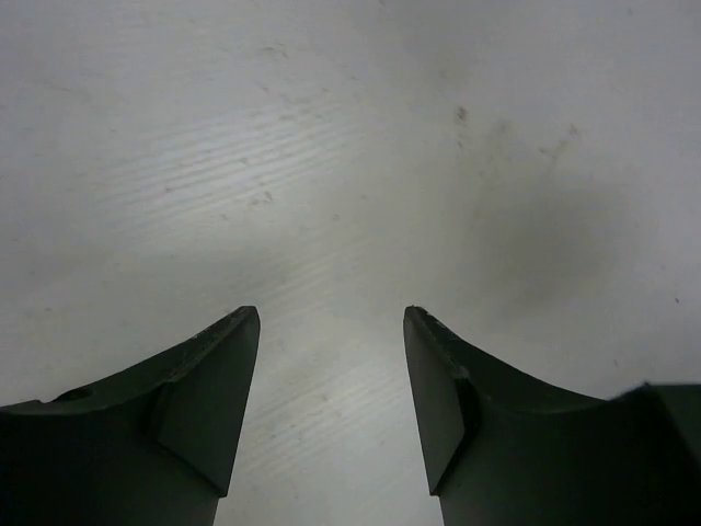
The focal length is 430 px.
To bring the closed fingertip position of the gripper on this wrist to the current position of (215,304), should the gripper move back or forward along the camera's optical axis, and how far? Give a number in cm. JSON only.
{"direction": "forward", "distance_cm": 3.9}

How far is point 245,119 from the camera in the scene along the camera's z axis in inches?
7.79

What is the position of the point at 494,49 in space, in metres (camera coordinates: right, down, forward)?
(0.096, -0.138, 0.266)

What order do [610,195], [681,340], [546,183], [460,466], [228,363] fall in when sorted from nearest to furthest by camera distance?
[460,466] → [228,363] → [546,183] → [610,195] → [681,340]

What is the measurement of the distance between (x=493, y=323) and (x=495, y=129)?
0.12m

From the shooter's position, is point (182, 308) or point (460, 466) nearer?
point (460, 466)

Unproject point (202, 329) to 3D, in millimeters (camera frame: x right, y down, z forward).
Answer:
(-61, 26, 186)

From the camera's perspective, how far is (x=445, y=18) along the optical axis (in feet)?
0.82

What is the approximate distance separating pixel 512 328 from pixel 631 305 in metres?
0.12

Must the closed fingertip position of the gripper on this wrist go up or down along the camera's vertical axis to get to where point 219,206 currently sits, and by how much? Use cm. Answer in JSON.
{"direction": "up", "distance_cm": 4.5}

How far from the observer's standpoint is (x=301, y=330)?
0.20 metres

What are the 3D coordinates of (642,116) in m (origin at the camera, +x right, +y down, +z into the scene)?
(0.234, -0.119, 0.330)

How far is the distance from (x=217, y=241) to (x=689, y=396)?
0.18 metres

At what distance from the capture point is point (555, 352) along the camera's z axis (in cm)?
27.8

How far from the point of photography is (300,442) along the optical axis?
7.97 inches

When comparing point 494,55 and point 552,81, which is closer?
point 494,55

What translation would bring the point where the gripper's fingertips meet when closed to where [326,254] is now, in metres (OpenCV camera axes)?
(-0.003, -0.024, 0.063)

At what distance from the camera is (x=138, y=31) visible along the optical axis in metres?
0.18

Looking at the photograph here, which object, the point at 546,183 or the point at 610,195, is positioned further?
the point at 610,195

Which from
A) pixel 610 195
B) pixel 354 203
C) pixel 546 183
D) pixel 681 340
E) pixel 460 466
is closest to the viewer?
pixel 460 466

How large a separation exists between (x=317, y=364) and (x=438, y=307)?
0.255ft

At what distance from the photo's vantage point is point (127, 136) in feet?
0.58

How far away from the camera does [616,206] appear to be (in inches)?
12.23

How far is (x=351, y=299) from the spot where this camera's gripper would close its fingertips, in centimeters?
6.8

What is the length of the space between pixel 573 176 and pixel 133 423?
310 millimetres

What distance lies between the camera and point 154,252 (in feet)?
0.59

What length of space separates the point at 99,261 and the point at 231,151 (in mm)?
73
